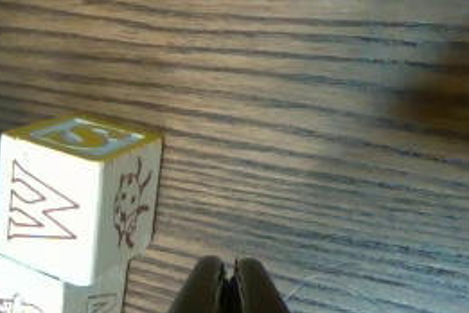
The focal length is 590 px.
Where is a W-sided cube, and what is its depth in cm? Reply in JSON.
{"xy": [78, 178], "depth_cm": 13.0}
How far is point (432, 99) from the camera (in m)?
0.126
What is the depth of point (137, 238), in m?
0.150
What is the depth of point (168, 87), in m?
0.152
